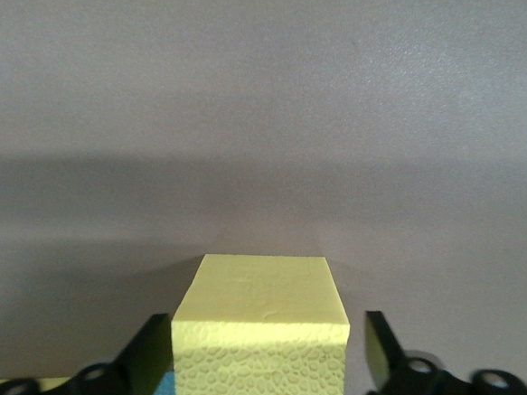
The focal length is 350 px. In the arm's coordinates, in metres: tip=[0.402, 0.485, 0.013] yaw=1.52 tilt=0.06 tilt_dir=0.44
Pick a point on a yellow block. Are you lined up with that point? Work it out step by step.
Yellow block: at (260, 335)
Spot straight below the gripper: (268, 320)
Error right in the image ≈ -0.001 m
Error up in the image ≈ 0.022 m, after correcting for the viewing angle (in raw pixels, the point is below the landing spot)
Image right, in the arm's axes = (cos(yaw), sin(yaw)) = (cos(1.52), sin(1.52)) = (0.051, 0.999)
Image up, in the arm's axes = (-sin(yaw), cos(yaw)) = (-0.999, 0.051)
Move = error right × image right + error up × image up = -0.001 × (0.051, 0.999) + 0.022 × (-0.999, 0.051) = (-0.022, 0.000) m
Goal = tip + move = (0.402, 0.485) + (-0.022, 0.000) = (0.380, 0.485) m
Length of the move = √((-0.022)² + 0.000²) = 0.022 m
Lined up (within 0.02 m)? 0.022 ≥ 0.02, so no
